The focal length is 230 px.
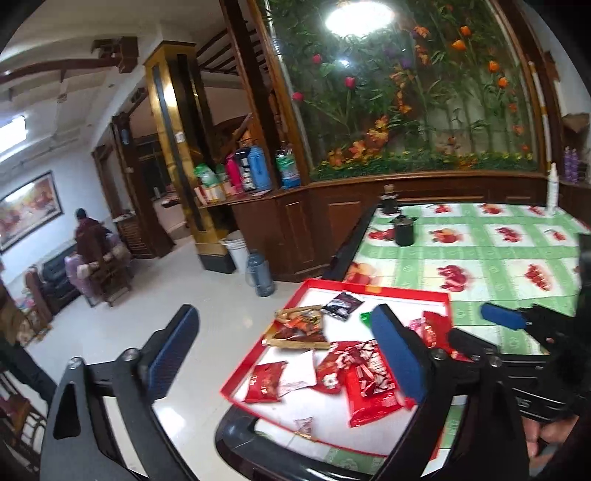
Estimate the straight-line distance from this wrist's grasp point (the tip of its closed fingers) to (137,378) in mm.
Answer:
91

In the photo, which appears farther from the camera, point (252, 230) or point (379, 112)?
point (252, 230)

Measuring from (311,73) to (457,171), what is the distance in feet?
3.742

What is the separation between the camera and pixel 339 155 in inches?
56.32

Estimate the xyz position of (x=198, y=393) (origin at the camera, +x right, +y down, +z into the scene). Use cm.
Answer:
(-48.4, 84.8, 100.8)

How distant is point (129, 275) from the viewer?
2.958 meters

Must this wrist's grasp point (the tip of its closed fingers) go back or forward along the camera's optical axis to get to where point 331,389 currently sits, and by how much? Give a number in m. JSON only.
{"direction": "forward", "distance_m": 0.085}

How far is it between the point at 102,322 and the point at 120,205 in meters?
2.768

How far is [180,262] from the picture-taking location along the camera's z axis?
291.8 centimetres

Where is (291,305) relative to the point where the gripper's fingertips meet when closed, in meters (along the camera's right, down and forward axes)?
(0.012, 0.071, 0.243)

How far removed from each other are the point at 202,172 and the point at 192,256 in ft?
4.826

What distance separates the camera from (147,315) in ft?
6.107

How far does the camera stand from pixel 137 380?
2.17 inches

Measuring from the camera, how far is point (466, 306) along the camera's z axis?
0.278 metres

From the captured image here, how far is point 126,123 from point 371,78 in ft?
11.629

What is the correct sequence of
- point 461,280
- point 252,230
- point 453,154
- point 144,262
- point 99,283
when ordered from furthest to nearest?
point 144,262 > point 99,283 > point 252,230 > point 453,154 > point 461,280

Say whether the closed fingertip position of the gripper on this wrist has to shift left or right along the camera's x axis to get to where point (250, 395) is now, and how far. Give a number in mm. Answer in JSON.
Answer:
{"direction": "left", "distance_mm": 41}

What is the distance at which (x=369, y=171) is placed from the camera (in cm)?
136.0

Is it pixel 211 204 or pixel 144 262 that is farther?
pixel 144 262

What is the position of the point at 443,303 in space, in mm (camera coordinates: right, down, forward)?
(259, 100, 293)

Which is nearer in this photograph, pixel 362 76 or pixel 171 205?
pixel 362 76

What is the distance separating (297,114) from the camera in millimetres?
1417

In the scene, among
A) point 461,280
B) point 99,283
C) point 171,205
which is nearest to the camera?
point 461,280

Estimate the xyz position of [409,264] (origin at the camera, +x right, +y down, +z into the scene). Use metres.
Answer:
(0.269, 0.047, 0.437)

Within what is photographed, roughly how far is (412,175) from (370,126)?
1.314ft

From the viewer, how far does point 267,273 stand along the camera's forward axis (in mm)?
1725

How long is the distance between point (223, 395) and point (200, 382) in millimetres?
1146
